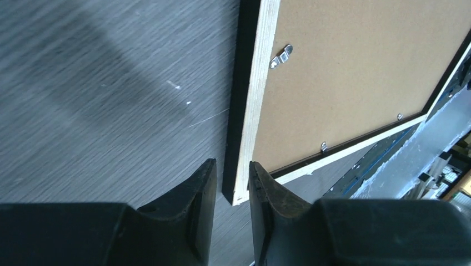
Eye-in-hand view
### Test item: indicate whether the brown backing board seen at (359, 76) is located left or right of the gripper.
right

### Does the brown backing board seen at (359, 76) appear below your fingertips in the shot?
no

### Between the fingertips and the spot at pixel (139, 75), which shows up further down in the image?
the fingertips

